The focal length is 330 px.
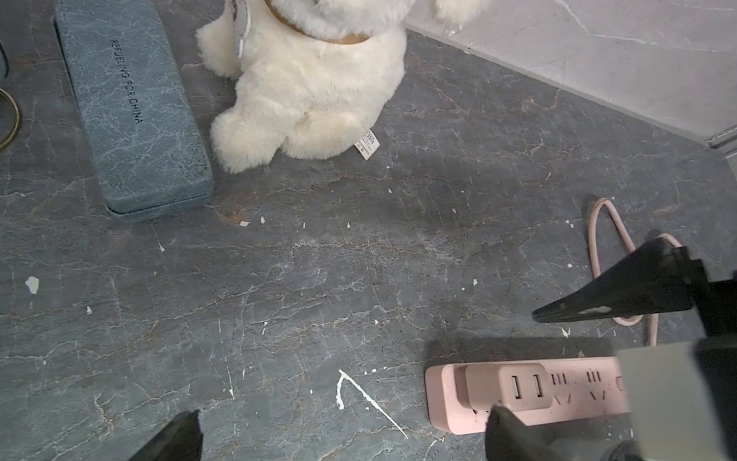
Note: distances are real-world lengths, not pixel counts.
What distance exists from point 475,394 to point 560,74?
48.8 cm

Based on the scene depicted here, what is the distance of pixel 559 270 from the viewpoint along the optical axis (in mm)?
378

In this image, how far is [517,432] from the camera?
0.080 meters

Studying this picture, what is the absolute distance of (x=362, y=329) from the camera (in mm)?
261

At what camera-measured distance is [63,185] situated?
210mm

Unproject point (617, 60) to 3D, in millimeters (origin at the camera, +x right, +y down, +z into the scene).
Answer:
(364, -232, 530)

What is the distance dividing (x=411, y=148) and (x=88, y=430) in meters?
0.327

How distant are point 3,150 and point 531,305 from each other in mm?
441

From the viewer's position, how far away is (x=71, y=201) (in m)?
0.209

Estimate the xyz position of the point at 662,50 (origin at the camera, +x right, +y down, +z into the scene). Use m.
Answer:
(0.418, -0.240, 0.522)

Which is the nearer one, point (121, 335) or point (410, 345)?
point (121, 335)

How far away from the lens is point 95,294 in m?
0.197

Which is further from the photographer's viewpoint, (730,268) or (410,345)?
(730,268)

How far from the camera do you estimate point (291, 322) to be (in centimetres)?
24.1

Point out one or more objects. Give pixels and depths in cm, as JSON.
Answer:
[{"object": "blue-grey case", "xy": [132, 108], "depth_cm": 21.4}, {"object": "pink plug cube", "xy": [507, 388], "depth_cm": 21.2}]

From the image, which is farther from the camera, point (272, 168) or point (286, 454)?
point (272, 168)

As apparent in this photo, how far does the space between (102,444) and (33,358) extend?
0.061m

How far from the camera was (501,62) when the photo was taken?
47.9cm
